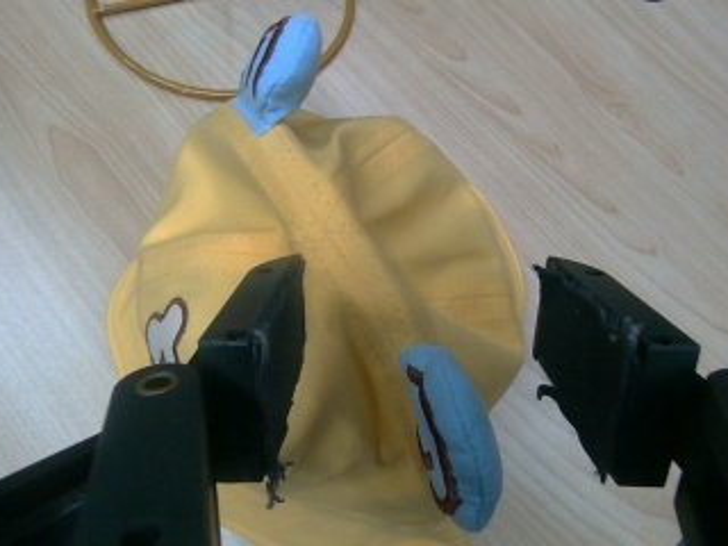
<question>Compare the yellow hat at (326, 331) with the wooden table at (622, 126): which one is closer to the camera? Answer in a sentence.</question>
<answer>In the comparison between the yellow hat at (326, 331) and the wooden table at (622, 126), the closer to the camera is the yellow hat.</answer>
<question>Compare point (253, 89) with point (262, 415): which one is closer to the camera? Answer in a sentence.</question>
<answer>In the comparison between point (253, 89) and point (262, 415), the closer to the camera is point (262, 415).</answer>
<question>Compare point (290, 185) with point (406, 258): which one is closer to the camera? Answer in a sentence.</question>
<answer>In the comparison between point (290, 185) and point (406, 258), the closer to the camera is point (290, 185).</answer>
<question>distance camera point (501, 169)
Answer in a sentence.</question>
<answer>Point (501, 169) is at a depth of 296 mm.</answer>
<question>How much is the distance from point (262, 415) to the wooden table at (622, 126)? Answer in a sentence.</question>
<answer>Between point (262, 415) and the wooden table at (622, 126), the distance is 324 mm.</answer>
